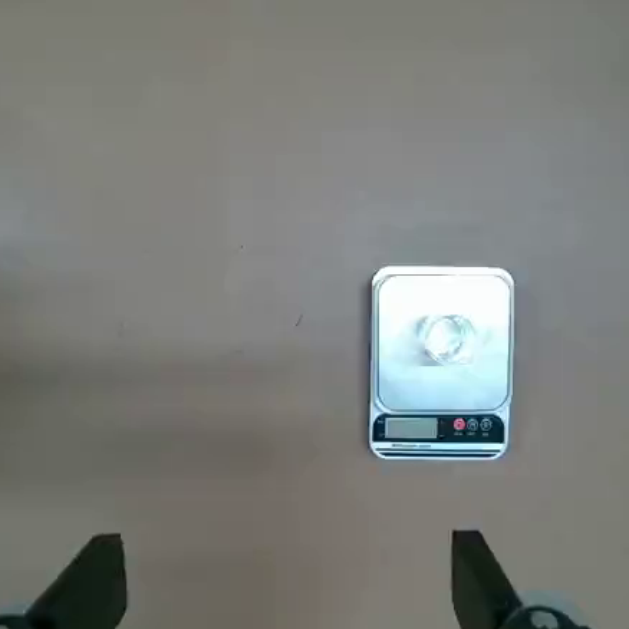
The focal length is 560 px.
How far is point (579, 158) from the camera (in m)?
0.582
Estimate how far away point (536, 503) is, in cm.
61.1
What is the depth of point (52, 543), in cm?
61.6
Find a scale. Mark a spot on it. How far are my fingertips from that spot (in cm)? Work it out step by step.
Where the fingertips would meet: at (293, 534), depth ≈ 15.6 cm
Scale: at (441, 343), depth ≈ 56.3 cm
Forward = object depth - fingertip depth = 56.3 - 15.6 = 40.7 cm
Right of the fingertips ≈ 12.8 cm
Down from the fingertips ≈ -5.1 cm
Straight-line distance = √(forward² + right² + down²) = √(40.7² + 12.8² + (-5.1)²) = 43.0 cm
